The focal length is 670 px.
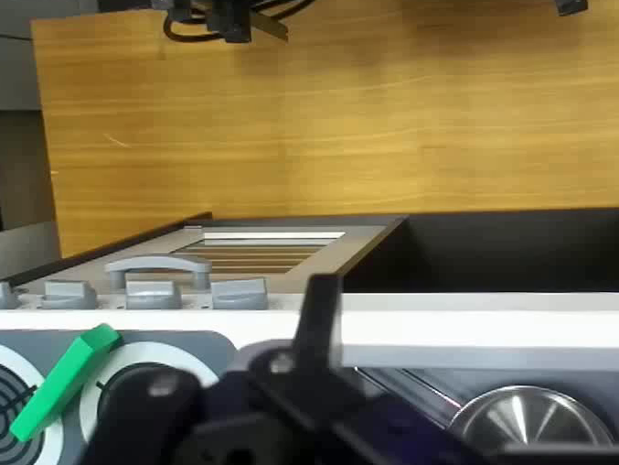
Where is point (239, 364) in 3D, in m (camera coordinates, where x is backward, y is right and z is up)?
(-0.425, -0.042, -0.081)

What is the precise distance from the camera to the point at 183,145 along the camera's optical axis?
3.301ft

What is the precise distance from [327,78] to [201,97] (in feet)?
0.614

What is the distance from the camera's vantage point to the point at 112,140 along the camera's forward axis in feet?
3.406

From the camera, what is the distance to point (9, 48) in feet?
3.868

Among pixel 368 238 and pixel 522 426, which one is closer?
pixel 522 426

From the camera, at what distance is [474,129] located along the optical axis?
2.887 ft

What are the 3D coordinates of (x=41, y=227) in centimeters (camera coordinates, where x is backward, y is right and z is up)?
(-122.3, -45.2, 1.0)

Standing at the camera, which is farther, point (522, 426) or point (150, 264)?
point (150, 264)

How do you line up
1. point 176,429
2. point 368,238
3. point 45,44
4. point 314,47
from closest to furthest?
point 176,429, point 368,238, point 314,47, point 45,44

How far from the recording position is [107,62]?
1015 mm

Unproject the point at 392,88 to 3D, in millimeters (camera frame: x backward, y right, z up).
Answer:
(-903, 113, 196)

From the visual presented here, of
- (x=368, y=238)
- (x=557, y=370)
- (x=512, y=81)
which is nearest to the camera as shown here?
(x=557, y=370)

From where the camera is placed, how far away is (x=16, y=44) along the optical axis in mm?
1193

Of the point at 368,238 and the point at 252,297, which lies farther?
the point at 368,238

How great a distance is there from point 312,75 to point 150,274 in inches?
16.88

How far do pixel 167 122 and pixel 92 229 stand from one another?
211 mm

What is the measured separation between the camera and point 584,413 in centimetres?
42.2

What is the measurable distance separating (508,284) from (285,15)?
1.357 ft

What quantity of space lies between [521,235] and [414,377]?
0.401m

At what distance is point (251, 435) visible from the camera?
0.116 m

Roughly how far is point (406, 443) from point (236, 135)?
91.4 cm

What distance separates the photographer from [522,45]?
842mm
